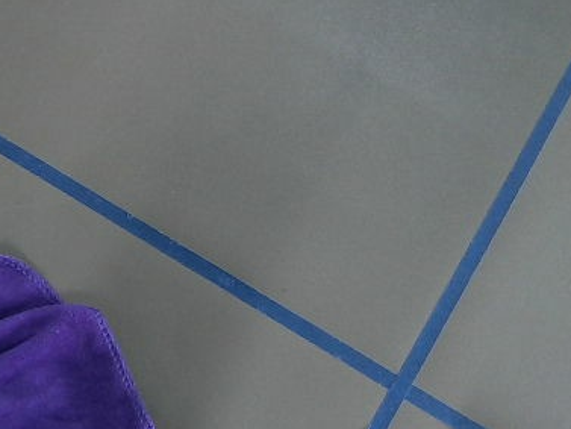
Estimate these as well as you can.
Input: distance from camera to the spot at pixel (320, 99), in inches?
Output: The depth is 17.4 inches.
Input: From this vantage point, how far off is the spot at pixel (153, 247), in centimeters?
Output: It's roughly 42.5 centimeters from the lens.
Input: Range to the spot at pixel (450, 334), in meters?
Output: About 0.432 meters from the camera.
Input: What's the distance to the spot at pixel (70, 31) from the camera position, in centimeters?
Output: Somewhere near 43.5 centimeters.
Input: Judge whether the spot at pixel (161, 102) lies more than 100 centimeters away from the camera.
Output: No
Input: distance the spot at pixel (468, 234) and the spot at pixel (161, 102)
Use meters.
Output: That's roughly 0.206 meters.
